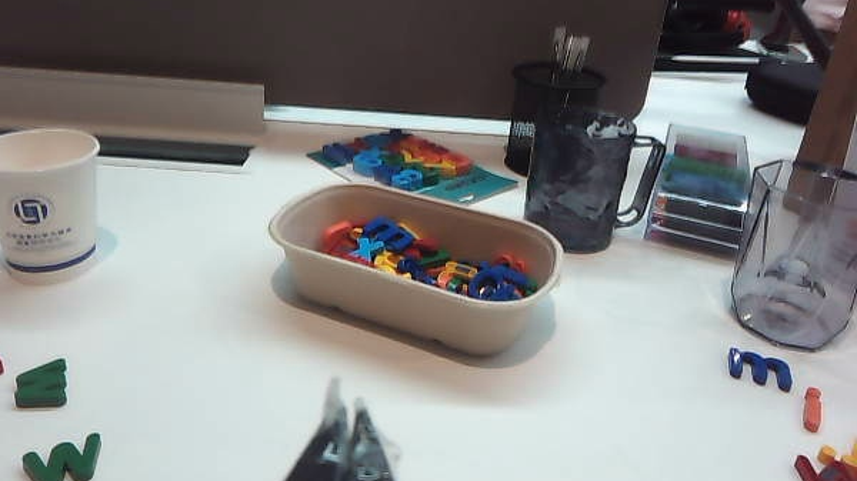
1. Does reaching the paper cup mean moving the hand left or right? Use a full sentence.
The side of the gripper that the paper cup is on is the left.
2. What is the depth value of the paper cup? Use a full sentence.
The camera is separated from the paper cup by 39 cm.
